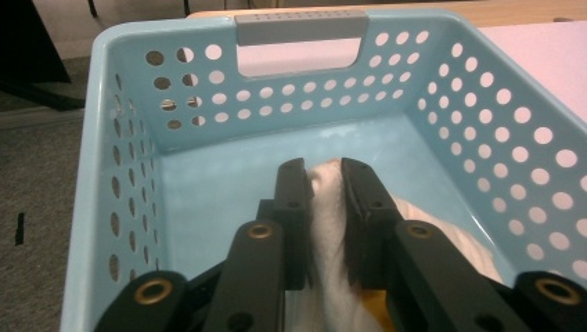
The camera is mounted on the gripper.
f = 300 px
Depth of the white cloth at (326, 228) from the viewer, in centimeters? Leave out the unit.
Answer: 8.9
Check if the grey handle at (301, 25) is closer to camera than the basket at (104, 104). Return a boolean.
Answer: false
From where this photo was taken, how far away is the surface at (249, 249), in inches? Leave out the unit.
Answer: 2.5
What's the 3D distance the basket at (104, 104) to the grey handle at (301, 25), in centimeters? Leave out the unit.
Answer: 10.9
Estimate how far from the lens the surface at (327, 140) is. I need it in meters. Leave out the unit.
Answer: 0.223
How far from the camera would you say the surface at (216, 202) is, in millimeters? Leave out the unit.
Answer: 184
